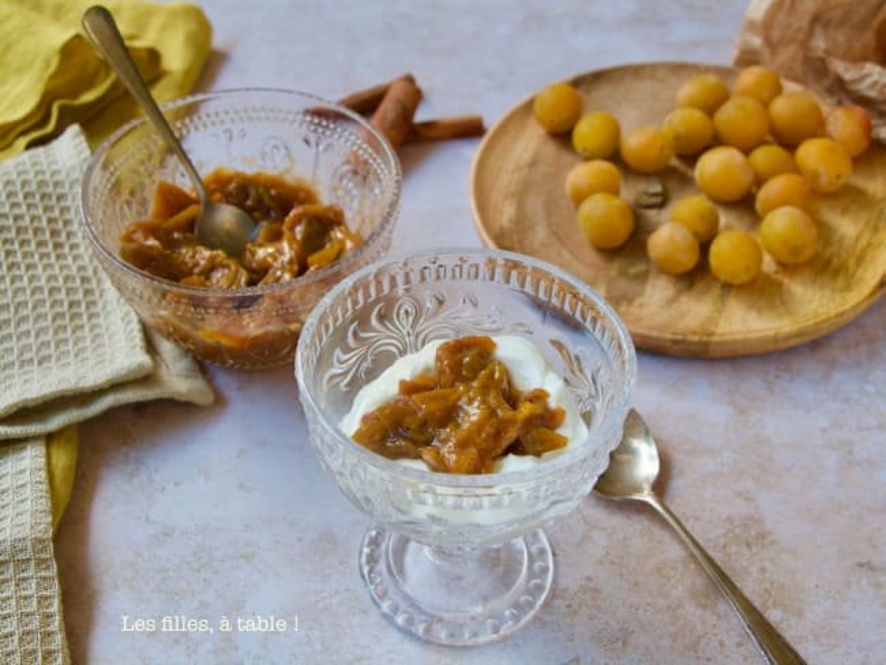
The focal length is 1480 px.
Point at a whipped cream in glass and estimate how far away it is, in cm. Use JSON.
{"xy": [520, 374], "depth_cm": 52.0}
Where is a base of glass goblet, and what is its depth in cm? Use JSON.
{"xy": [457, 585], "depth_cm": 53.7}
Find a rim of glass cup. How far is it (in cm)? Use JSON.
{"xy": [485, 476], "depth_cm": 45.8}
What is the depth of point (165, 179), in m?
0.656
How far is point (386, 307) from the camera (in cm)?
54.8
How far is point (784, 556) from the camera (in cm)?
54.3
